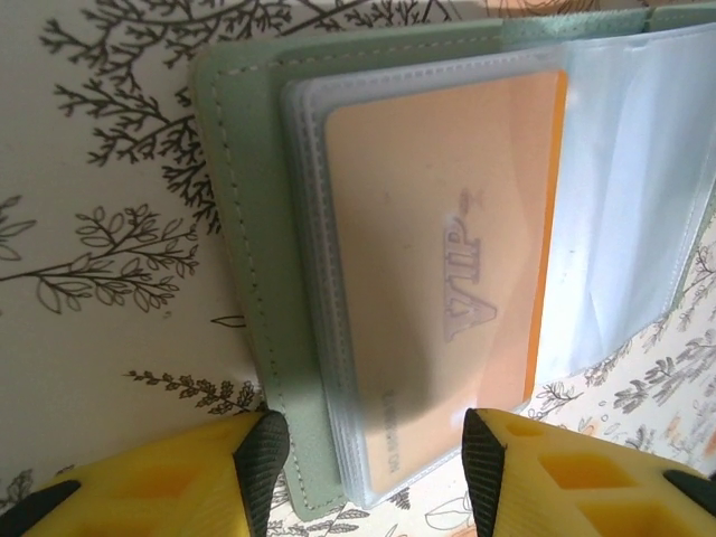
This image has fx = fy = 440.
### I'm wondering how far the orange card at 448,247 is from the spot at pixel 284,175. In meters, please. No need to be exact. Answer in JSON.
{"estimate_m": 0.03}

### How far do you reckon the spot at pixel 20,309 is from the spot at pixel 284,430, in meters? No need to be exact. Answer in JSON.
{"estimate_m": 0.05}

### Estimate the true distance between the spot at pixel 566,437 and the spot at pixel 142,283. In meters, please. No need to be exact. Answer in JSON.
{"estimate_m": 0.07}

